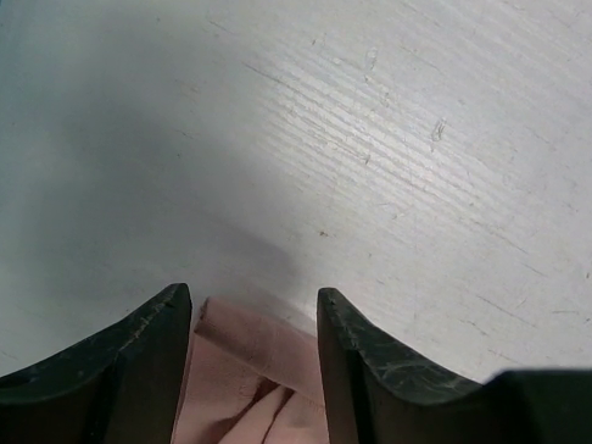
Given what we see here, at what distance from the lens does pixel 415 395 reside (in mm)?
66

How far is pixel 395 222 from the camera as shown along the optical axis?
0.171m

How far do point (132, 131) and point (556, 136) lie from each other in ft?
0.473

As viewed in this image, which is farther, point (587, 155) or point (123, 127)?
point (587, 155)

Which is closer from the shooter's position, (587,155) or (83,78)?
(83,78)

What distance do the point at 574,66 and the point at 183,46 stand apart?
12.9cm

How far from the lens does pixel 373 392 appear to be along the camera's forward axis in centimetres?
7.1

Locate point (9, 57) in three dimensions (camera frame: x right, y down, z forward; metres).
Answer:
(-0.088, -0.050, 0.143)

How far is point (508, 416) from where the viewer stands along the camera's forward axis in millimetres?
37

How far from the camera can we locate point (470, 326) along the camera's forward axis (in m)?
0.184

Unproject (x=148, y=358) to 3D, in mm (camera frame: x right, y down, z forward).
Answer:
(-32, 29, 101)

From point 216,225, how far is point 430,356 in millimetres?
97

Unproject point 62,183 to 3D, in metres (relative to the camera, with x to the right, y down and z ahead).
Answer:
(-0.077, -0.013, 0.153)

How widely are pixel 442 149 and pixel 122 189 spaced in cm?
10.9

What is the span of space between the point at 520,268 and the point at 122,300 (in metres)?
0.146

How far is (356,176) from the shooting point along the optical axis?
166 millimetres

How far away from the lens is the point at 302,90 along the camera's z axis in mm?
157

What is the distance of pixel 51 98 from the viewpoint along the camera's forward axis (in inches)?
5.80

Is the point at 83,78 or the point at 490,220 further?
the point at 490,220

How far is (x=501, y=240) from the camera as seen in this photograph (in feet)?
0.584

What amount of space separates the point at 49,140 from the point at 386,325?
134 millimetres
